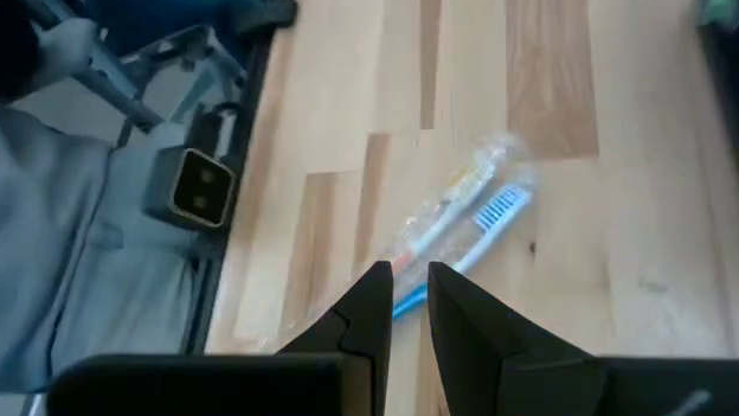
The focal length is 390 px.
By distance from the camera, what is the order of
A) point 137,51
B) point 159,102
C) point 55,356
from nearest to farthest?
1. point 55,356
2. point 137,51
3. point 159,102

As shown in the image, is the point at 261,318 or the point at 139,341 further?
the point at 139,341

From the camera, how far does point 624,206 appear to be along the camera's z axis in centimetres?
18.7

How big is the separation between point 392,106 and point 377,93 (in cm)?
1.7

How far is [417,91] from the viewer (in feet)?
0.83

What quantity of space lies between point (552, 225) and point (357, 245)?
4.30 inches

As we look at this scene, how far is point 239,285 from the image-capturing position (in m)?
0.26

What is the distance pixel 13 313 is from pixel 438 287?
62.3 centimetres

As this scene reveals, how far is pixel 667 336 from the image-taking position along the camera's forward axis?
164 millimetres

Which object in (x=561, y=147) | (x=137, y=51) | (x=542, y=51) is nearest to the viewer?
(x=561, y=147)

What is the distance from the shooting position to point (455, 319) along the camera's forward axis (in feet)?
0.26

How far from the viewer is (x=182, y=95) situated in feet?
4.12

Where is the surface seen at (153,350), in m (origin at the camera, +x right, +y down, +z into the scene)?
(-0.258, 0.170, 0.456)

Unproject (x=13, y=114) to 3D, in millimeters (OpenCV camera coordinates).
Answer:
(-507, -133, 548)

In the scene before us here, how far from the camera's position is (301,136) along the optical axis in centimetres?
27.8

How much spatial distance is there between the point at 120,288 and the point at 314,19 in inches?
16.90

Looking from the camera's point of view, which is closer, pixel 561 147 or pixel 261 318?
pixel 561 147

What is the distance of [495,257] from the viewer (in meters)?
0.20

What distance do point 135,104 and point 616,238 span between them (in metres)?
0.77

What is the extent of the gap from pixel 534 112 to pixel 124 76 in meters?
1.17

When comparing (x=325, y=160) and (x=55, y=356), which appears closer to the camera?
(x=325, y=160)

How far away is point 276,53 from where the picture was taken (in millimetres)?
317

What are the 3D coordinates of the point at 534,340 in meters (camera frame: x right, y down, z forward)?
(0.027, 0.022, 0.062)
